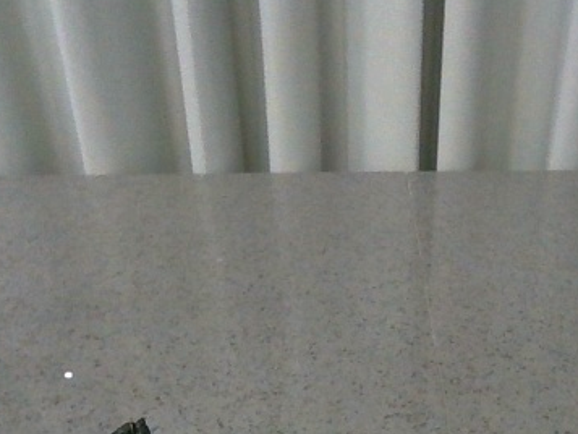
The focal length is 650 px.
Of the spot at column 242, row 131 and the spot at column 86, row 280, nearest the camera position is the spot at column 86, row 280.
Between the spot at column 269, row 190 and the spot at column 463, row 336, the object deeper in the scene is the spot at column 269, row 190.
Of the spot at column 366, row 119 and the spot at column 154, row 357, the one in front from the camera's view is the spot at column 154, row 357.
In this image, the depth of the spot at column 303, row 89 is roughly 679 millimetres.
